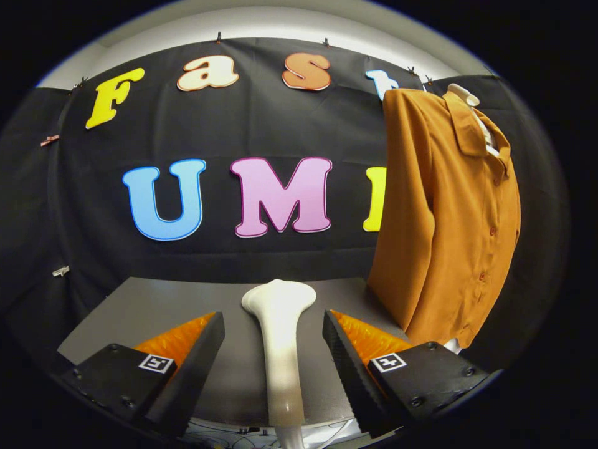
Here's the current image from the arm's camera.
Next, the distance between the surface at x=293, y=189 and the white garment steamer at x=280, y=349. Answer in centimetres. Leave out the unit.
Answer: 61.6
camera distance: the grey table at x=153, y=306 less than the white garment steamer at x=280, y=349?
Answer: Nope.
Camera-to-orange-brown buttoned shirt at x=445, y=218 range? Answer in centimetres. Leave out the unit.
Answer: 21.3
From where this photo was taken, how far away is the surface at x=208, y=89? Answer in centimetres. Leave out the unit.
Answer: 53.4
How do the surface at x=299, y=318 and the surface at x=293, y=189 compare, which is closer to the camera?
Answer: surface at x=299, y=318
Check whether the surface at x=345, y=260 lies at a greater depth than the surface at x=385, y=349.
Answer: Yep.
Tell me if the surface at x=118, y=266 is beyond 31 centimeters from the camera.
Answer: Yep.
